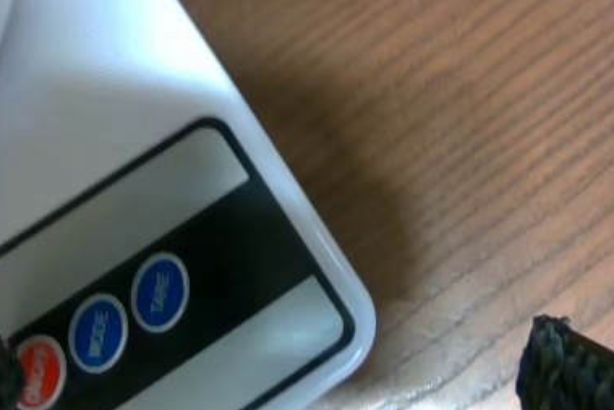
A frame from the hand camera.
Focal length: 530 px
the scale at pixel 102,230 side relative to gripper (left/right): left
